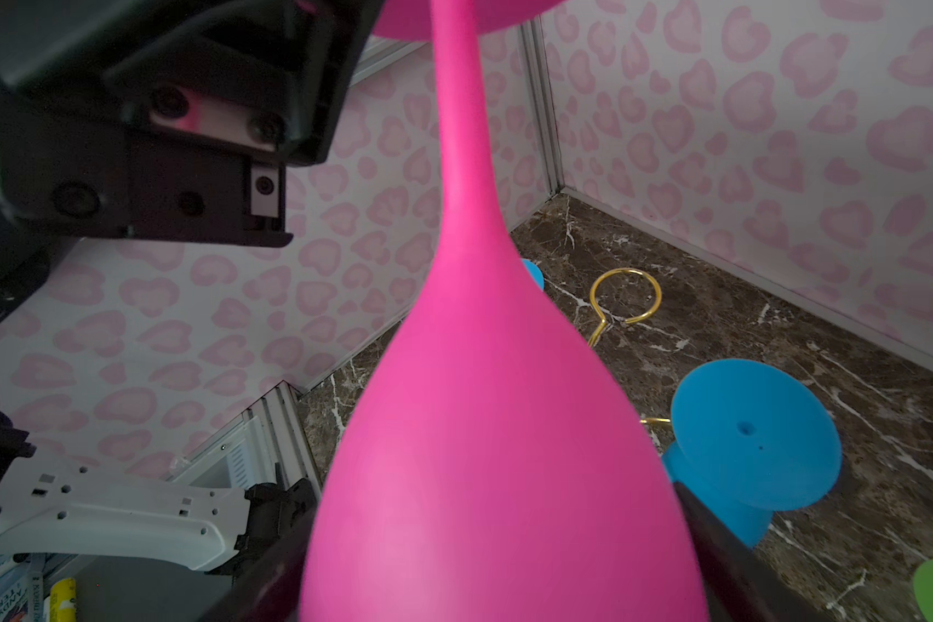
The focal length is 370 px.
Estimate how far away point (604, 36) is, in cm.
59.4
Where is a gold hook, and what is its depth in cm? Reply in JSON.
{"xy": [616, 271], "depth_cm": 67.9}
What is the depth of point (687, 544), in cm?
6.6
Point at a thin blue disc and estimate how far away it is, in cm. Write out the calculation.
Location: (755, 431)
Endpoints: (719, 488), (794, 379)
Span in pixels = sqrt((794 - 719)^2 + (488 - 379)^2) = 132 px
Physical span ≈ 7.3 cm
Depth = focal length * physical span / span in pixels = 370 * 7.3 / 132 = 20.5 cm
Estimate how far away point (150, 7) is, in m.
0.062
